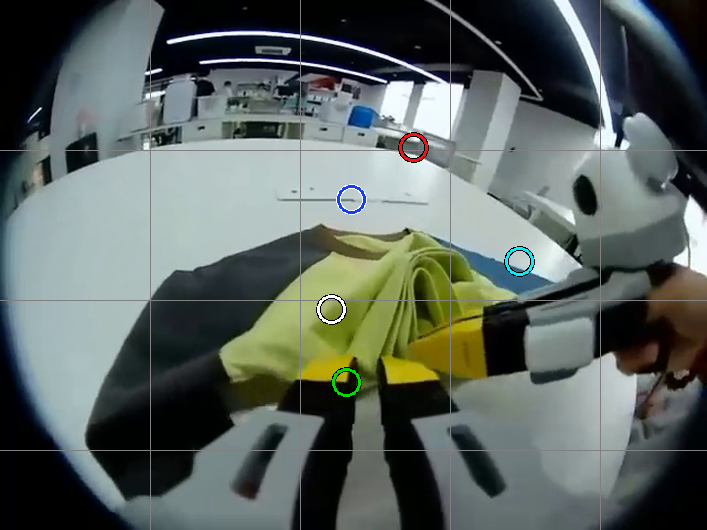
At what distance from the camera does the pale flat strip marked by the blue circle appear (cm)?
The pale flat strip marked by the blue circle sits about 38.3 centimetres away.
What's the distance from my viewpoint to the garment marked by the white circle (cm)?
It's about 13.8 centimetres away.
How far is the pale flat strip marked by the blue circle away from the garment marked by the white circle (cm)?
Around 27.8 centimetres, point to point.
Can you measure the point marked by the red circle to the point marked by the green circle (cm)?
I'd say 323.6 centimetres.
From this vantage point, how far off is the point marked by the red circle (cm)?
283.2 centimetres, roughly.
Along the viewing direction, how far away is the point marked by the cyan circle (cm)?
35.1 centimetres, roughly.
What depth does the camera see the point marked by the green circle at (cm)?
It's about 8.7 centimetres away.
